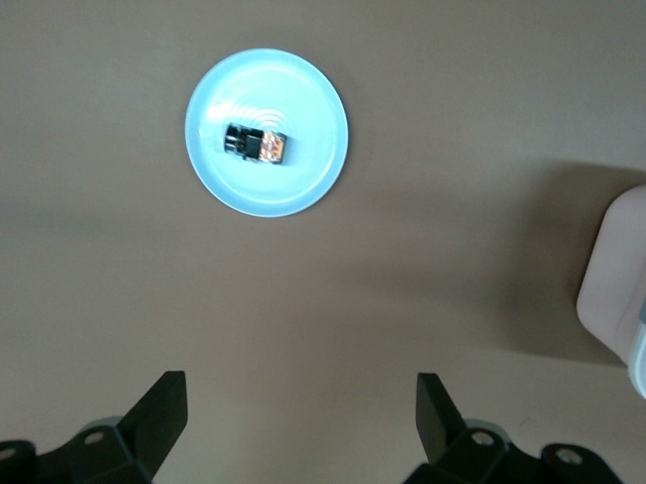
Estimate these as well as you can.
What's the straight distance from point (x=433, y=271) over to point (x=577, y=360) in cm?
24.4
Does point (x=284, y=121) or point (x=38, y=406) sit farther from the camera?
point (x=38, y=406)
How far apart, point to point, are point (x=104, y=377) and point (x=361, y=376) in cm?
36.2
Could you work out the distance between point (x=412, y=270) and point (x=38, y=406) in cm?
56.6
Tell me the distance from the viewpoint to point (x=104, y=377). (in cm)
54.7
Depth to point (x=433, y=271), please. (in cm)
50.4
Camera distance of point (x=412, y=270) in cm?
50.4
